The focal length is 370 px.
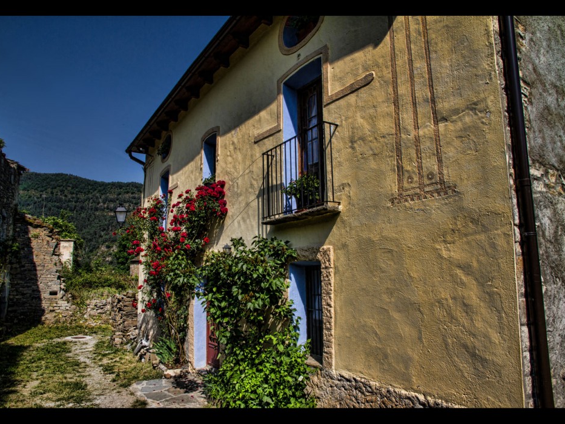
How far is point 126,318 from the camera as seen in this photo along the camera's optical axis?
12064mm

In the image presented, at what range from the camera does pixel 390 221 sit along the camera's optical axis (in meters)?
3.97

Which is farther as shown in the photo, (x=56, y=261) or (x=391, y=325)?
(x=56, y=261)

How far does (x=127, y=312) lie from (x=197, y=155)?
647 centimetres

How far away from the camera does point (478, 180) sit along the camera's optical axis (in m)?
3.26

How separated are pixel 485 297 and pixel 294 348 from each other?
2621mm

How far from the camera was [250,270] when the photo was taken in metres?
5.23

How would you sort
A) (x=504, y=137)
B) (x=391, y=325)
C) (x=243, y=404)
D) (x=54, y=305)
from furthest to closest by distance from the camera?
1. (x=54, y=305)
2. (x=243, y=404)
3. (x=391, y=325)
4. (x=504, y=137)

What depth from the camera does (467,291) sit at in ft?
10.6

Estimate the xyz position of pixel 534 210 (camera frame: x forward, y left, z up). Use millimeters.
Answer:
(3189, -2146, 13)

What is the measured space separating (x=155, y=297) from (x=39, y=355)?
12.5 ft

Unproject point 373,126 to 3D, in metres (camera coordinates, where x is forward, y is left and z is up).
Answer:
(4.26, -1.05, 0.97)

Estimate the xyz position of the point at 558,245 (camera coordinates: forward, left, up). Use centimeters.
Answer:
(347, -256, -31)

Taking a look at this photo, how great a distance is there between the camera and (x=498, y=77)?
3.26 m

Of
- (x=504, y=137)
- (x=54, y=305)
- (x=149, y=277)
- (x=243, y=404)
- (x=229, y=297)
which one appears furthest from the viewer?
(x=54, y=305)

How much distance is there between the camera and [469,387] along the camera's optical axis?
3.14 metres

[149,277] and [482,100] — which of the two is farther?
[149,277]

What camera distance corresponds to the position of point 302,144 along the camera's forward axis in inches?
230

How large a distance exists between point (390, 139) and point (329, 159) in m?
1.05

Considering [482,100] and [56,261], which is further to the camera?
[56,261]

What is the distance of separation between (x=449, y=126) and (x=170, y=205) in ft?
26.9

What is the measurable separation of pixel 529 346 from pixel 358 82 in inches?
127

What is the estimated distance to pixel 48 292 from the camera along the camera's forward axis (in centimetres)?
1596
